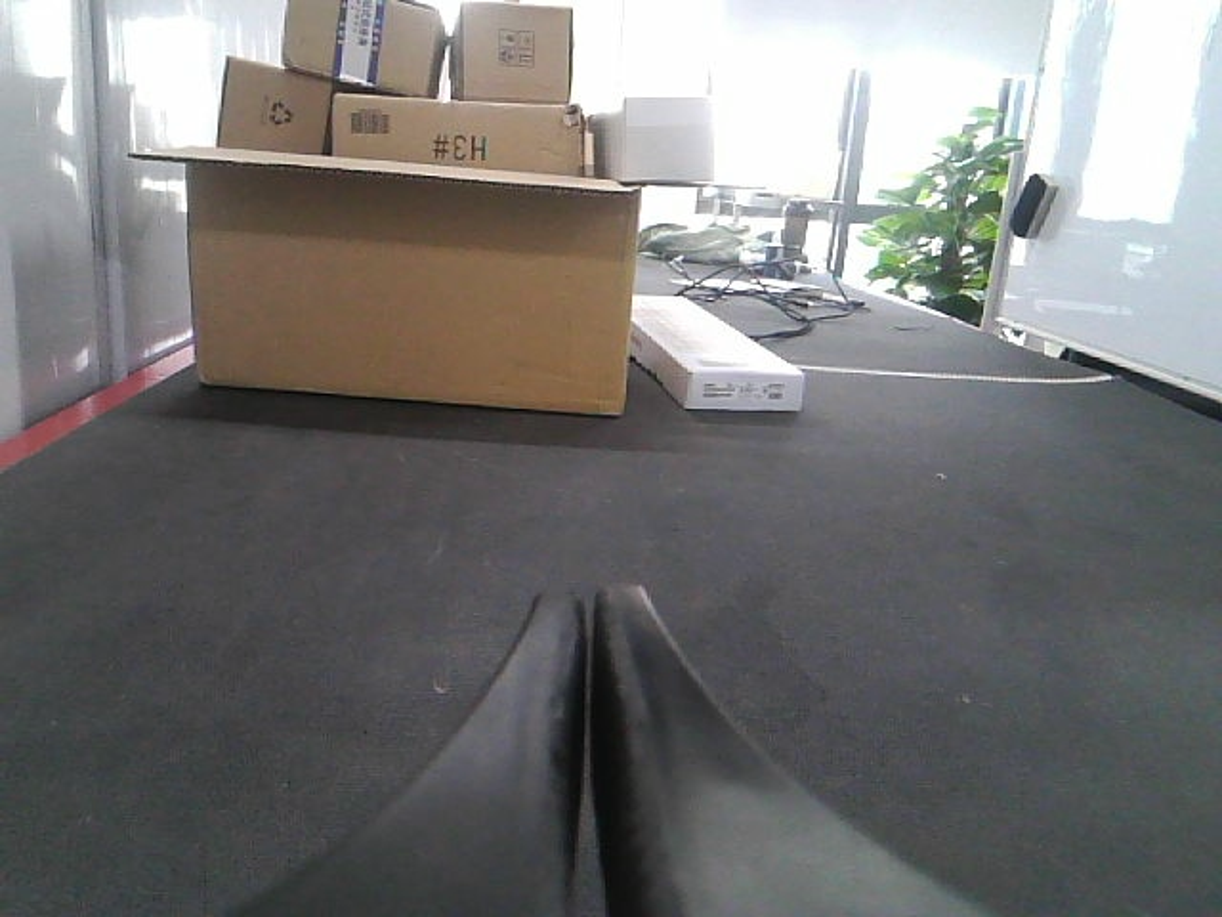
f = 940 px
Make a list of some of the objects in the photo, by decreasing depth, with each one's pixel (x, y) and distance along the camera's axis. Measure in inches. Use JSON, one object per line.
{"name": "black cable", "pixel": [800, 319], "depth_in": 69.5}
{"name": "black whiteboard eraser", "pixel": [1028, 216], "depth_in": 66.0}
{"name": "whiteboard", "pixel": [1123, 268], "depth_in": 56.8}
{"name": "white box", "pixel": [697, 358], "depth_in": 43.8}
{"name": "small cardboard box", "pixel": [268, 107], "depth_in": 37.8}
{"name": "small cardboard box", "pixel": [510, 52], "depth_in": 37.4}
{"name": "small cardboard box", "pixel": [468, 134], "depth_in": 37.3}
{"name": "large brown cardboard box", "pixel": [310, 272], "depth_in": 37.2}
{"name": "small cardboard box", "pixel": [392, 46], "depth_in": 37.1}
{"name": "small cardboard box", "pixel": [650, 140], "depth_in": 33.9}

